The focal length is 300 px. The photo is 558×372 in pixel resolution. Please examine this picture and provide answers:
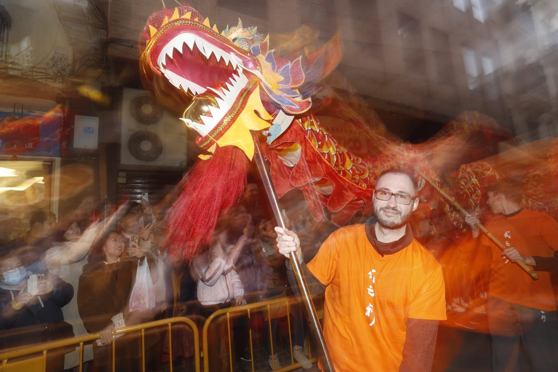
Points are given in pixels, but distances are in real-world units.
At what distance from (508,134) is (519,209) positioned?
0.55m

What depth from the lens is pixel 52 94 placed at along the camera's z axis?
414cm

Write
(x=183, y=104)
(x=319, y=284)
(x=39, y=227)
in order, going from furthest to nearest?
(x=39, y=227) > (x=319, y=284) > (x=183, y=104)

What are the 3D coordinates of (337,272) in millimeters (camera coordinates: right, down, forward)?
(289, 427, 1492)

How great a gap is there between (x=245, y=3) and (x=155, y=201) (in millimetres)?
3354

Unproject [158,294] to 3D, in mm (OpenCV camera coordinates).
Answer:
(-936, 836, 2326)

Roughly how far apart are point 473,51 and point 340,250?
1624mm

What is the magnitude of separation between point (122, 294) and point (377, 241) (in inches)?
68.4

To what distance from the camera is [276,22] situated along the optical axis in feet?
5.89

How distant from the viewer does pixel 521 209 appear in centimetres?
208

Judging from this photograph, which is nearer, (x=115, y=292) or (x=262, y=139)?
(x=262, y=139)

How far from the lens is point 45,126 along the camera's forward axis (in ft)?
14.4

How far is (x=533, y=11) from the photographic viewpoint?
1.84 metres

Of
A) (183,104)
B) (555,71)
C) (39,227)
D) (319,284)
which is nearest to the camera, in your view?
(183,104)

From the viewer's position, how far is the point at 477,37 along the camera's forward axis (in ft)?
6.39

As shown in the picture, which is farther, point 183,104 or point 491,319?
point 491,319

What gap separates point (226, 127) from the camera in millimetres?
1116

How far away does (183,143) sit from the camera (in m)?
4.61

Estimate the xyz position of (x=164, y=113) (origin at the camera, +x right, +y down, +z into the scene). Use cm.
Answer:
(-171, -108, 448)

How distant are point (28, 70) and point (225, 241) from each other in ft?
11.4

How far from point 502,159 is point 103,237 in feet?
9.87

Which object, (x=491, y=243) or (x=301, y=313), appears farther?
(x=301, y=313)

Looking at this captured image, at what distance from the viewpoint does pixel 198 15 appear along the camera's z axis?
3.78 feet
